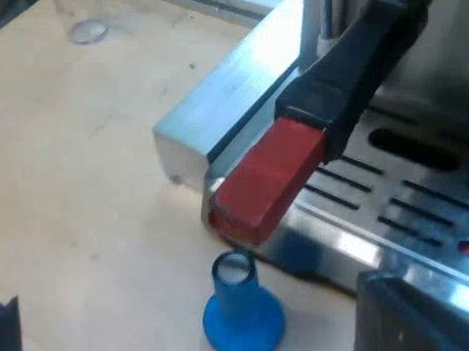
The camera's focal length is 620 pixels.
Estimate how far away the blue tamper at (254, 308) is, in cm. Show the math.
Real size ≈ 4.7 cm
Opposite edges: (208, 301), (284, 314)
Size in pixels = √((284 - 208)² + (314 - 301)²) = 77 px
Depth = focal length × real size / size in pixels = 620 × 4.7 / 77 = 37.8 cm
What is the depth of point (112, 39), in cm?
60.4
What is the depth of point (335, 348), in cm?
36.9
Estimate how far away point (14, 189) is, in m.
0.50
